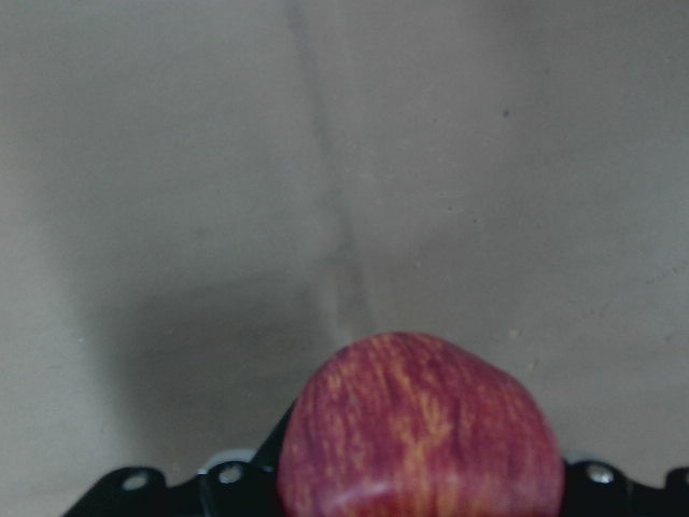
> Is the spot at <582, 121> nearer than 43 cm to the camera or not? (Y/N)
Y
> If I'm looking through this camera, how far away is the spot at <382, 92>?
18.0 cm
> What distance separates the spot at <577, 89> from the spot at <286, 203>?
11.3 cm
